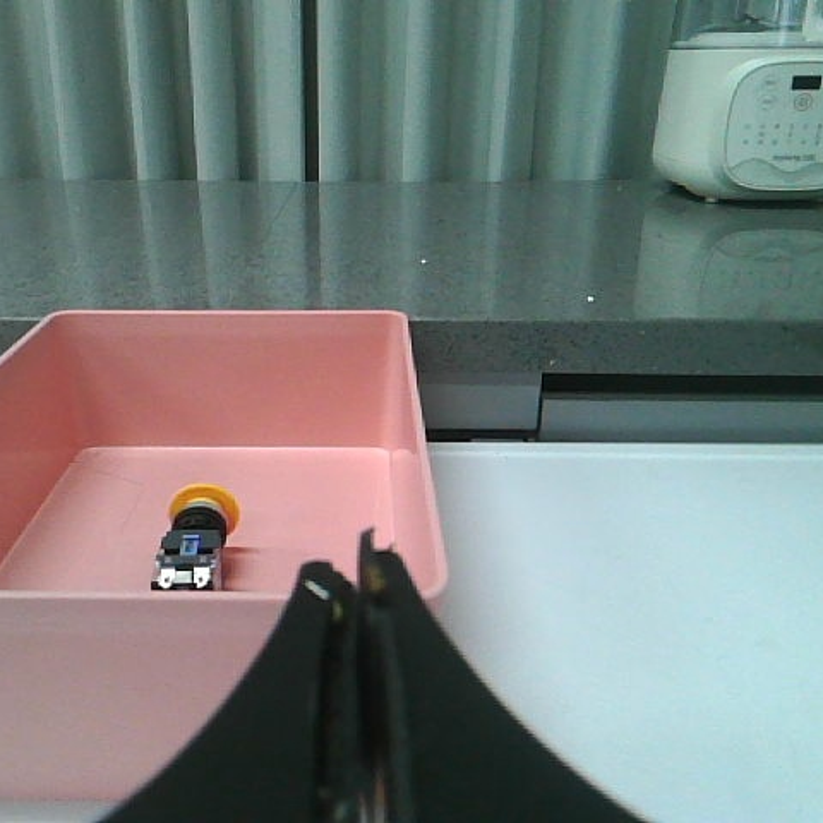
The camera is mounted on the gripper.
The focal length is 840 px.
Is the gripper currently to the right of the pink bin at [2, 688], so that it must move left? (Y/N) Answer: Y
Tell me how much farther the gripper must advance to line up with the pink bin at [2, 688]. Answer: Approximately 143 mm.
